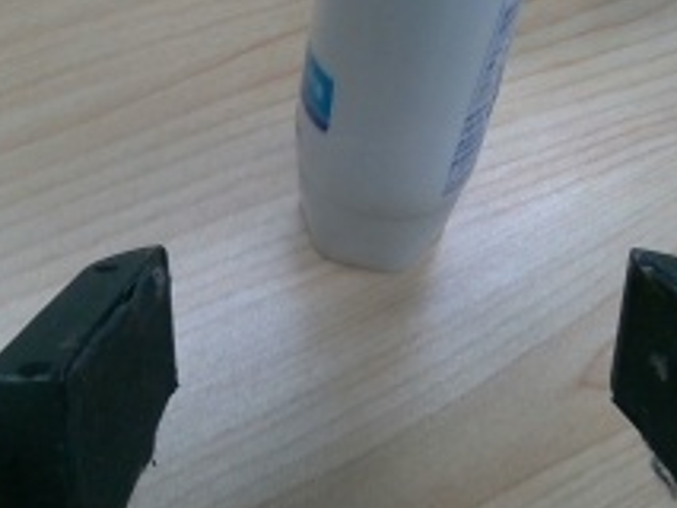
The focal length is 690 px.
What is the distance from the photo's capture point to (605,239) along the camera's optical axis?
0.572 feet

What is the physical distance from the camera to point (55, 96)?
0.184m

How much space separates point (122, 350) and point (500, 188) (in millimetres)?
123

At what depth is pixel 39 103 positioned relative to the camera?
0.183 meters

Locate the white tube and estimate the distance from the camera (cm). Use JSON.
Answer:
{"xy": [414, 65], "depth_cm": 11.1}

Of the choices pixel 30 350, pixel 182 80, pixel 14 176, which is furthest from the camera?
pixel 182 80

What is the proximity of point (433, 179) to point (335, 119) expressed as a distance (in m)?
0.022

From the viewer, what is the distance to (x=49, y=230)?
0.162m

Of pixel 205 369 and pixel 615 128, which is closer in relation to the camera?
pixel 205 369

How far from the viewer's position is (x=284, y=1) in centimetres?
21.3

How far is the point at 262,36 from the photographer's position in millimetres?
203

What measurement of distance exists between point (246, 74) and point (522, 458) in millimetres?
124

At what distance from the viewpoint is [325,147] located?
0.423 ft

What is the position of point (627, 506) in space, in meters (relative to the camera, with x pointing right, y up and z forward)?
(0.059, -0.051, 0.140)

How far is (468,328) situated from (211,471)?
0.212 ft

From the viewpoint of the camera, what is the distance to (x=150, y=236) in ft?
0.537

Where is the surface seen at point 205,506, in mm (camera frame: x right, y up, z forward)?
(-26, -49, 133)
